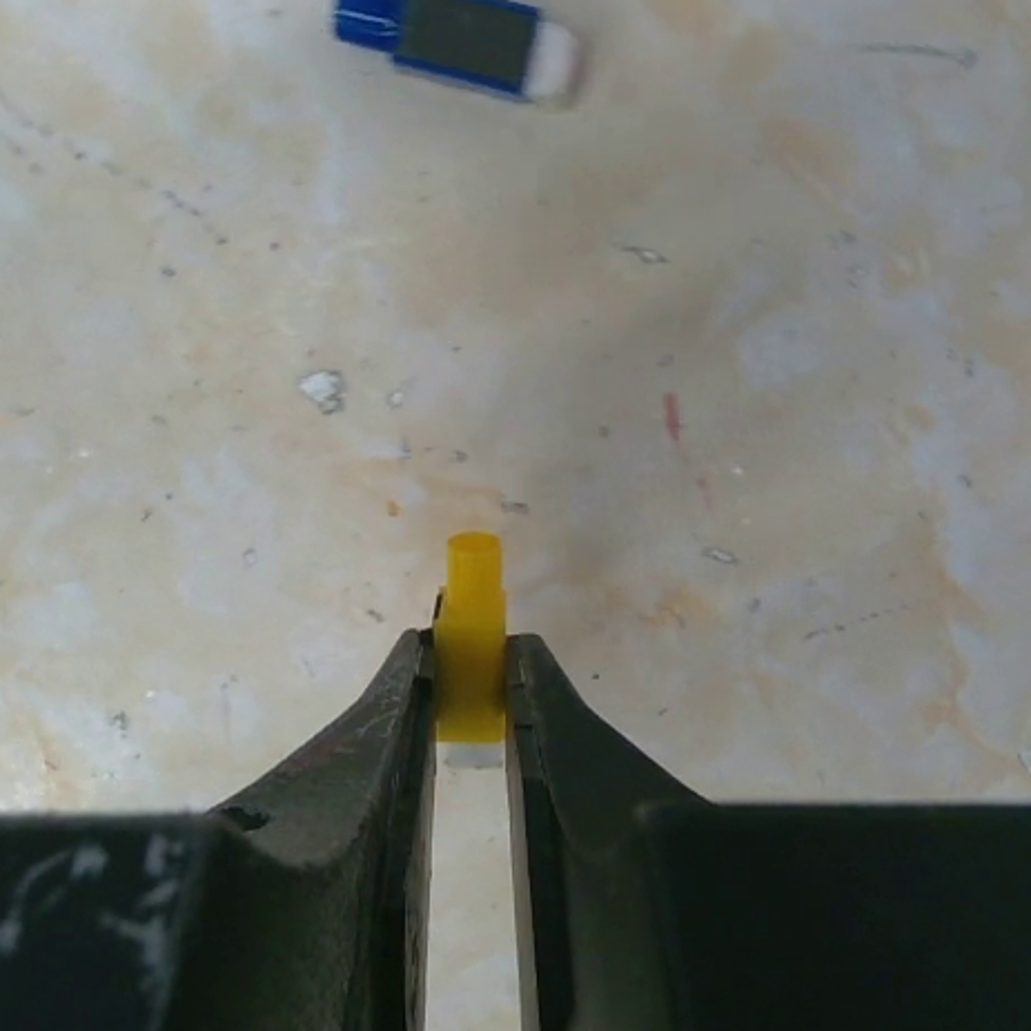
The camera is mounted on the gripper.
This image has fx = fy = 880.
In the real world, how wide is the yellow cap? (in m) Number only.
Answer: 0.011
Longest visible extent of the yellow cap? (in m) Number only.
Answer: 0.035
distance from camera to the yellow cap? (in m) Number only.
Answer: 0.140
